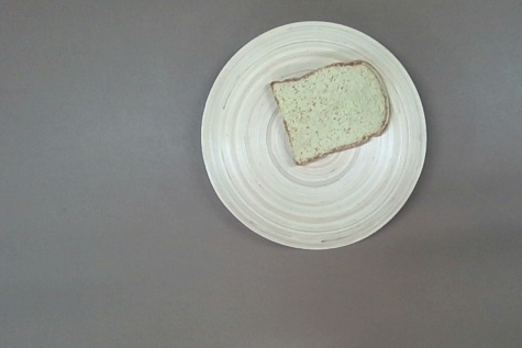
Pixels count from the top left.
**Question:** Compare the plate located at (331,202) and the bread located at (335,107). Which is longer in real life? Format: JSON
**Answer:** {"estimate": "plate"}

**Question:** Along the camera's axes, how far is it from the plate located at (331,202) to the bread located at (335,107) in each of left/right, up/down and forward/back? In inches, please. Count right and down and forward as positive. Format: JSON
**Answer:** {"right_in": 0.2, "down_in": -5.0, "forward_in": -1.4}

